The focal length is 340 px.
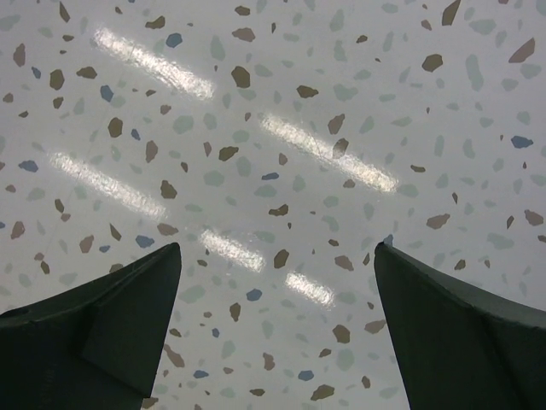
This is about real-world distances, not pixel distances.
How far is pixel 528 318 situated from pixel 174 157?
0.986 feet

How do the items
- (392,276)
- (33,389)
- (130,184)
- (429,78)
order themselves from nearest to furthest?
(33,389) → (392,276) → (429,78) → (130,184)

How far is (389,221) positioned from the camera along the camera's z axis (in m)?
0.32

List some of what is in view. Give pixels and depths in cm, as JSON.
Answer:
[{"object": "tabletop", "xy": [273, 102], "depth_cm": 31.1}]

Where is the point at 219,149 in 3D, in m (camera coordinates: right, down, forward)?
(-0.057, -0.058, 0.318)

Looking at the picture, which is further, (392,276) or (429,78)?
(429,78)

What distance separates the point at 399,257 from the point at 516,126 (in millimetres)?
267

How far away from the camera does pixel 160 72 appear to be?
0.31 meters

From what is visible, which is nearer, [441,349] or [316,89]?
[441,349]

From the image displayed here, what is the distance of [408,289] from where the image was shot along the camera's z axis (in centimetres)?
11.2

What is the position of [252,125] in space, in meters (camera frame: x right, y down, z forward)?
(-0.026, -0.079, 0.314)

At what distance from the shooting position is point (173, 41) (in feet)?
1.01

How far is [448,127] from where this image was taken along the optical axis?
30.8cm

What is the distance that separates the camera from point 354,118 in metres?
0.31

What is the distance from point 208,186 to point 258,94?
0.323ft

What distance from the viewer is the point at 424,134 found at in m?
0.31

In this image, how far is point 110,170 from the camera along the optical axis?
0.32 metres

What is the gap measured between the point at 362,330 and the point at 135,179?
0.27m
